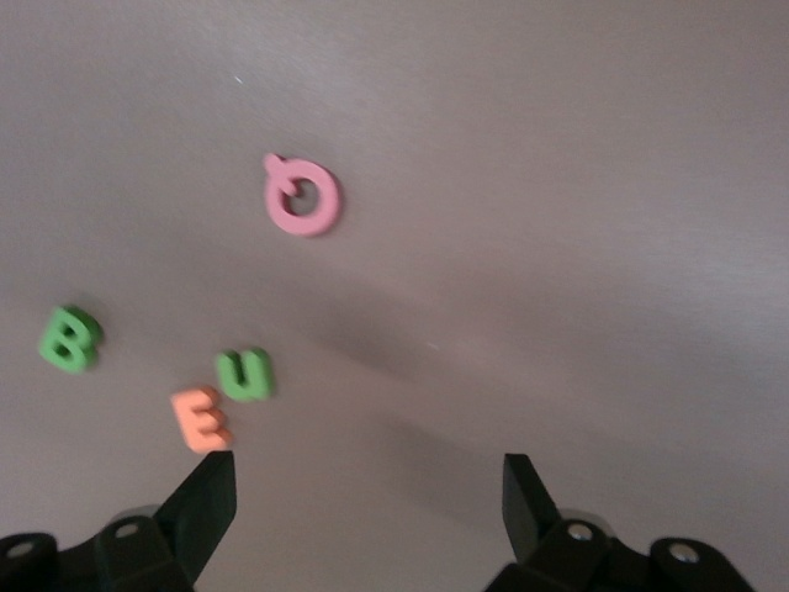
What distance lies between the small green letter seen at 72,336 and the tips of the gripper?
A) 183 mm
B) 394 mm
A) 183 mm

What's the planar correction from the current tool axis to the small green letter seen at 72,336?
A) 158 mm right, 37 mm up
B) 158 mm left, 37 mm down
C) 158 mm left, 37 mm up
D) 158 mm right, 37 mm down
C) 158 mm left, 37 mm up

